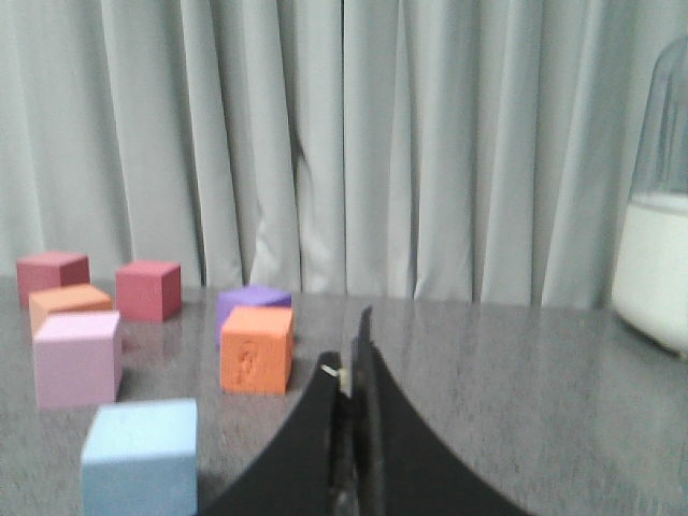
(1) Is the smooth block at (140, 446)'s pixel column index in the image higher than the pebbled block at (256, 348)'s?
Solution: No
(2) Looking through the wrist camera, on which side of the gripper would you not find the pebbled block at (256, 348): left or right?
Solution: Right
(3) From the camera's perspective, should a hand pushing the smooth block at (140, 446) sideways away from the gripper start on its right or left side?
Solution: Right
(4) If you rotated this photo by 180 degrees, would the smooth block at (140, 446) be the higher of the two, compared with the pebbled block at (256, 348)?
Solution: Yes
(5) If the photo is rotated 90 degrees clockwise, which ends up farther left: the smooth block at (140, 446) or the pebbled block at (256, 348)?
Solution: The smooth block
